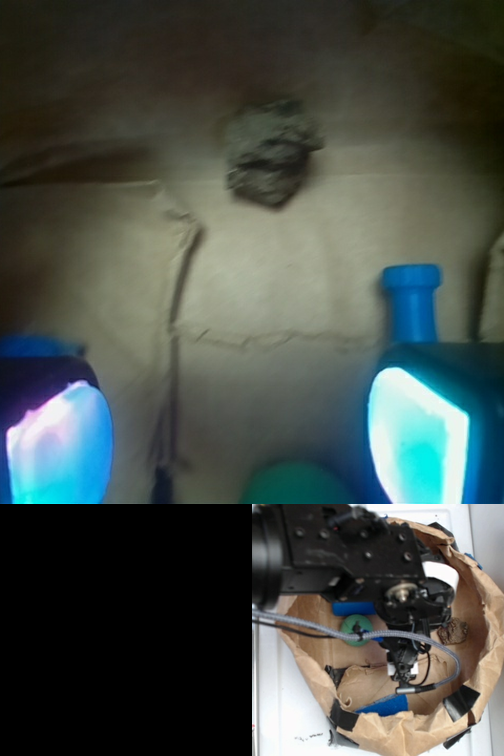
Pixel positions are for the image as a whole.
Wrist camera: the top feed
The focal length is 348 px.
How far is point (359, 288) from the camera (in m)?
0.12
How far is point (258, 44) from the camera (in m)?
0.11
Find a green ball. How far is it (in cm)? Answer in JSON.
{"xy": [295, 487], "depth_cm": 9.6}
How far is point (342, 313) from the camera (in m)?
0.12
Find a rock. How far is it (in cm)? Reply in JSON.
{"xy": [268, 153], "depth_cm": 11.0}
